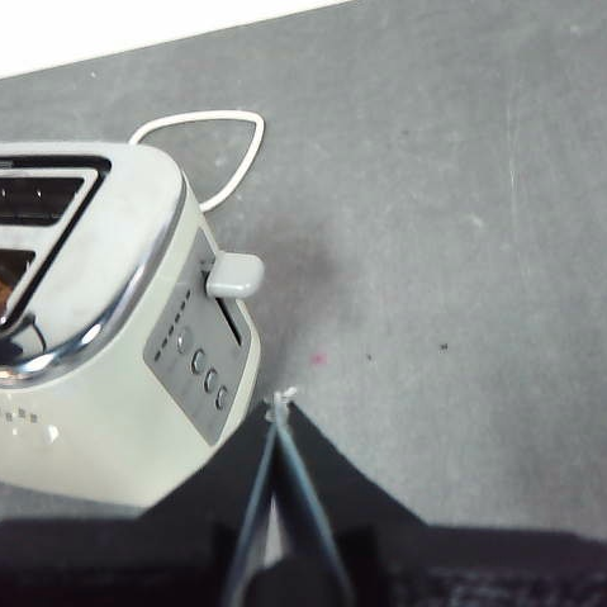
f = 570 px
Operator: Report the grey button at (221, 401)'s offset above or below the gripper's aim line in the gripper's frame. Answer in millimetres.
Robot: You'd move 104 mm down.
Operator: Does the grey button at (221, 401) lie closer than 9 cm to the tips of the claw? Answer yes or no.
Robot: no
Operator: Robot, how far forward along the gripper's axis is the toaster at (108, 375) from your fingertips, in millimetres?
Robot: The toaster at (108, 375) is 106 mm ahead.
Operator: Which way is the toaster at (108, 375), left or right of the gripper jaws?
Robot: Looks like left.
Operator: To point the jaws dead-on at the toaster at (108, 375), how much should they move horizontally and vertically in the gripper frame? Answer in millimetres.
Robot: Go 77 mm left and 48 mm down.
